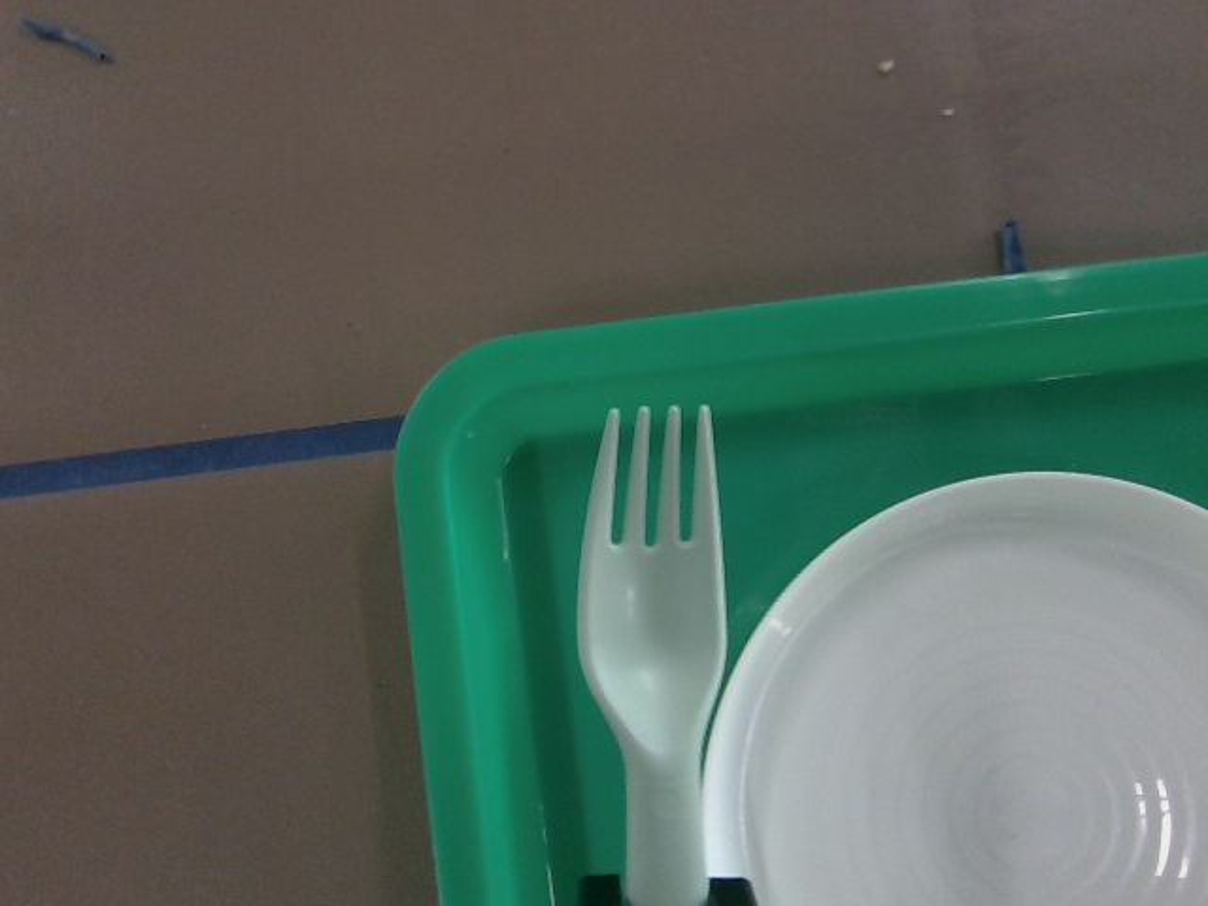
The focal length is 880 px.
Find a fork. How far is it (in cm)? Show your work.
Location: (654, 603)
Endpoints: (580, 655), (725, 655)
Size in pixels = 725 − 580 = 145 px
Actual size ≈ 2.6 cm
Depth = focal length × actual size ÷ size in pixels = 880 × 2.6 ÷ 145 = 15.8 cm
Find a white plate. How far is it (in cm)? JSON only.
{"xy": [961, 699], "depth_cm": 24.0}
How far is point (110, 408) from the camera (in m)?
0.259
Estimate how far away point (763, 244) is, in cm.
26.1
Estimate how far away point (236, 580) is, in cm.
25.4
